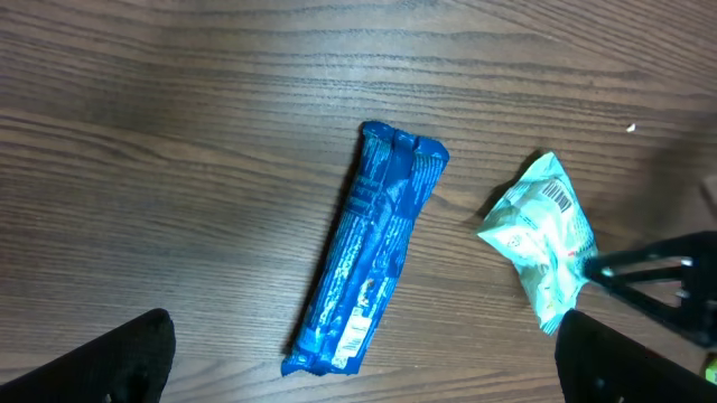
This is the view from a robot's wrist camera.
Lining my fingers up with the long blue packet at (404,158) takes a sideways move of three centimetres right.
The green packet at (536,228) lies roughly twenty-two centimetres from the fingertips.
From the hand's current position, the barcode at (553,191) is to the right.
